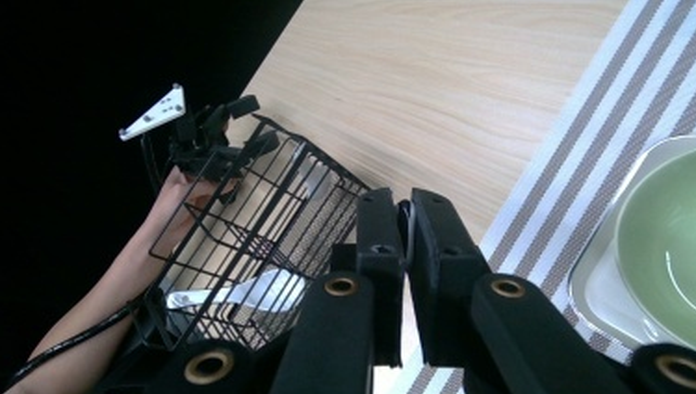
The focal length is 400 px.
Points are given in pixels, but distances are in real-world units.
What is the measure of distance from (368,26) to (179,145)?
296 mm

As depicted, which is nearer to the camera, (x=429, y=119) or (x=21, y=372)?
(x=429, y=119)

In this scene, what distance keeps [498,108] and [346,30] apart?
290mm

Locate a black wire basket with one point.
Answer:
[245, 238]

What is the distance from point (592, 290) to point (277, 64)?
550 millimetres

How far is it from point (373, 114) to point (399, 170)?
0.303 feet

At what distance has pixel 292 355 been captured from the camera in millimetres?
55

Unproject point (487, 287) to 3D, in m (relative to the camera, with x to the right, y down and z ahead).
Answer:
(0.024, 0.016, 0.070)

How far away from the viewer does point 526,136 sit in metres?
0.357

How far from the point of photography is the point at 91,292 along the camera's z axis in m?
0.507

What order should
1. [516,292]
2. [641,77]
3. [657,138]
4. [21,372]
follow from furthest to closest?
[21,372] > [641,77] > [657,138] > [516,292]

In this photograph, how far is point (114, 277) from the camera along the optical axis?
0.505 meters

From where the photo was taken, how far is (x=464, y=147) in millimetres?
390

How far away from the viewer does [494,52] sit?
0.414 meters

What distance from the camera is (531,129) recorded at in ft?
1.171

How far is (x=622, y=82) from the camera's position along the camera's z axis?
326 millimetres

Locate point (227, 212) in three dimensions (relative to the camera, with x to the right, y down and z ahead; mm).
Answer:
(-169, 22, 573)

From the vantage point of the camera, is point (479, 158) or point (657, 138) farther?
point (479, 158)
